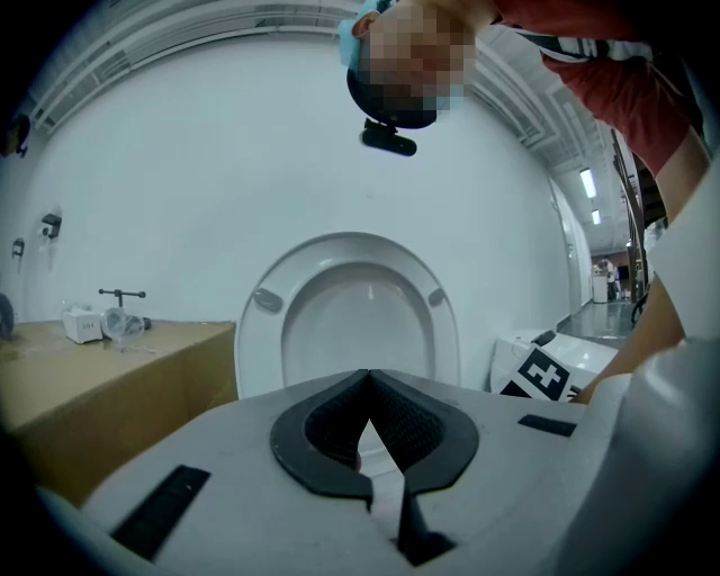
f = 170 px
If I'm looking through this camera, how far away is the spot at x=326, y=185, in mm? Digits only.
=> 474
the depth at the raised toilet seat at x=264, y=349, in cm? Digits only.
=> 19.4
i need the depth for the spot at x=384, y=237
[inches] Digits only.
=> 11.1
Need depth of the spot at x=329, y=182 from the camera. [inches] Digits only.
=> 18.8
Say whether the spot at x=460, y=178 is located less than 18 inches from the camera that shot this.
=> No.
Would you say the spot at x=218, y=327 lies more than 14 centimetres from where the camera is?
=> Yes.
